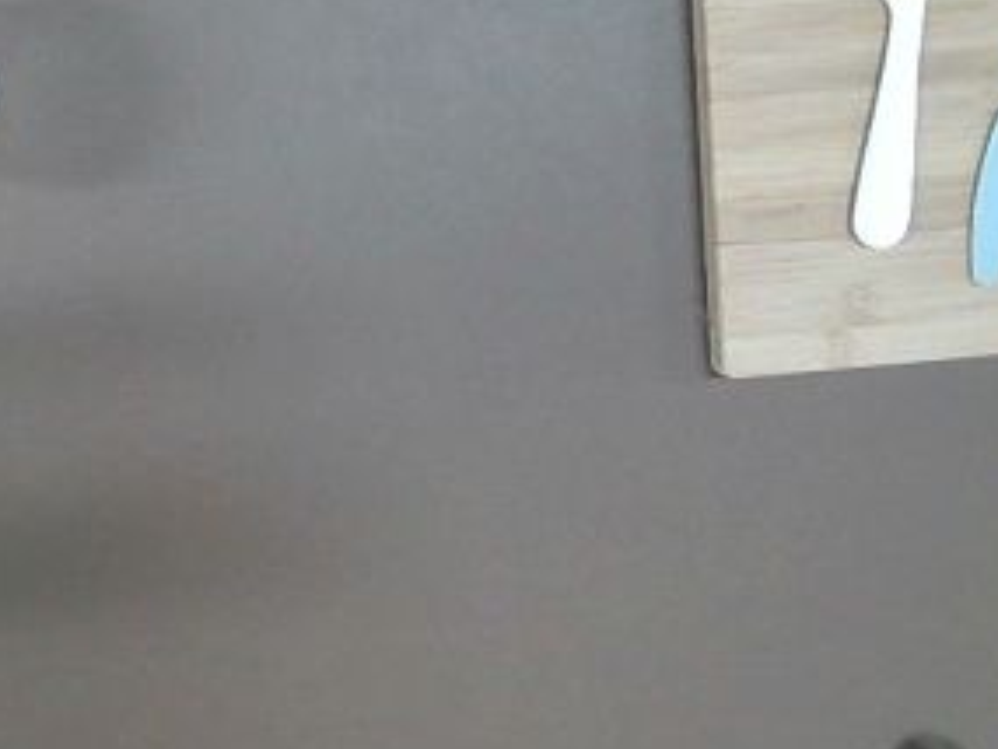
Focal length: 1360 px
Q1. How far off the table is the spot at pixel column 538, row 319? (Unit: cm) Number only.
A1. 0.0

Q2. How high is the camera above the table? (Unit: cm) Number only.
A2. 55.1

